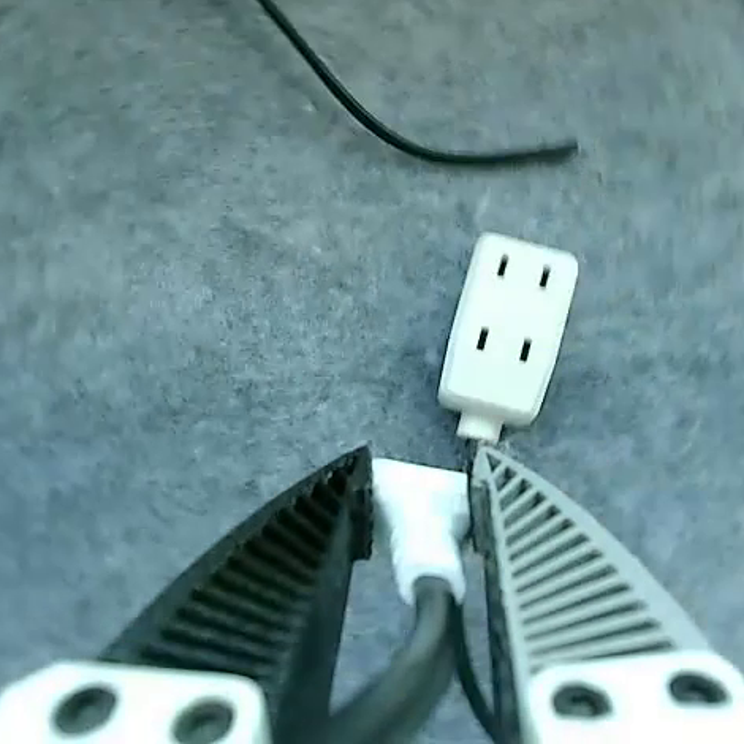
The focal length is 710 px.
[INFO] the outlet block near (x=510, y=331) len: 0.058 m.
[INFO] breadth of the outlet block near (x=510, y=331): 0.030 m.
